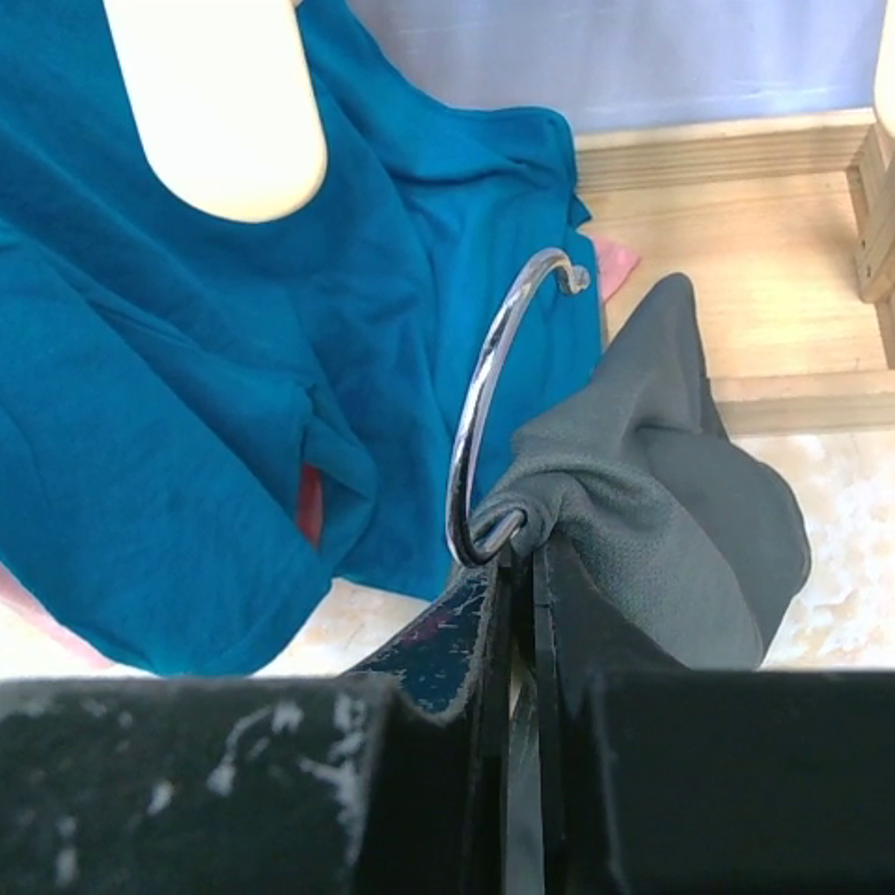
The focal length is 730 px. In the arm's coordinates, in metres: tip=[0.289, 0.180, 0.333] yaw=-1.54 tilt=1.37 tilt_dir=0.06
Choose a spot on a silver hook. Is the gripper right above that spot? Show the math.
Silver hook: at (468, 554)
Going straight down, the gripper lands at: (623, 744)
Error right in the picture ≈ -0.007 m
Error up in the picture ≈ -0.009 m (measured parallel to the ground, though from here the point appears above the landing spot)
Picture right, in the arm's axes = (cos(yaw), sin(yaw)) = (cos(-1.54), sin(-1.54)) = (0.031, -1.000)
Picture up, in the arm's axes = (-sin(yaw), cos(yaw)) = (1.000, 0.031)
Move = error right × picture right + error up × picture up = -0.007 × (0.031, -1.000) + (-0.009) × (1.000, 0.031) = (-0.009, 0.007) m
New position = tip + move = (0.289, 0.180) + (-0.009, 0.007) = (0.280, 0.187) m
Distance to move = √((-0.009)² + 0.007²) = 0.011 m
Lined up (within 0.02 m)? 0.011 < 0.02, so yes
